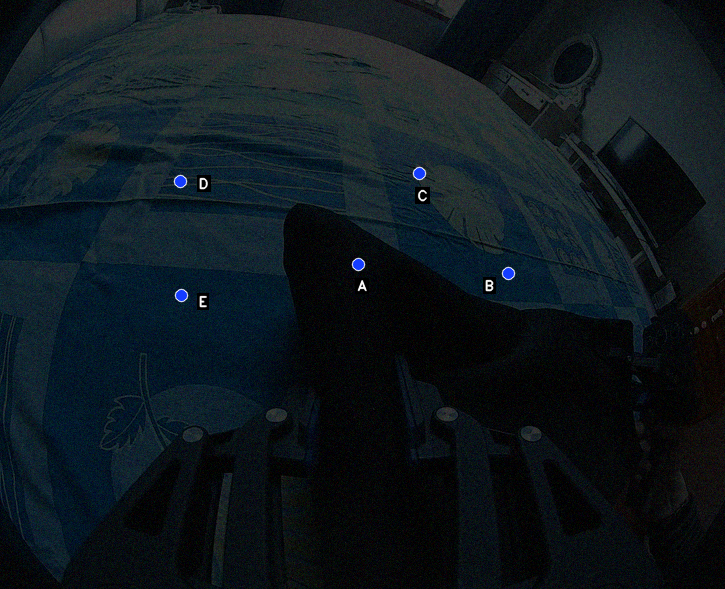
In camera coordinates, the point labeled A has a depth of 0.109 m.
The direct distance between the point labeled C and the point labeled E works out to 0.241 m.
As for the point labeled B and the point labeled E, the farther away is the point labeled B.
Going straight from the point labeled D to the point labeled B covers 0.284 m.
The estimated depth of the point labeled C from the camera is 0.264 m.
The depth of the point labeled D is 0.159 m.
